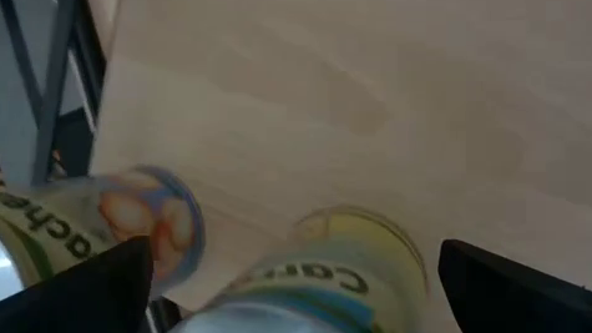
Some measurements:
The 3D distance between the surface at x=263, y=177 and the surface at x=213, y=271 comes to 2.1 inches.
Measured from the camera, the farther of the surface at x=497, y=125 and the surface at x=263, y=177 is the surface at x=263, y=177.
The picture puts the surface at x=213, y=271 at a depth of 7.6 inches.
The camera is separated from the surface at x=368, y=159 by 6.6 inches.
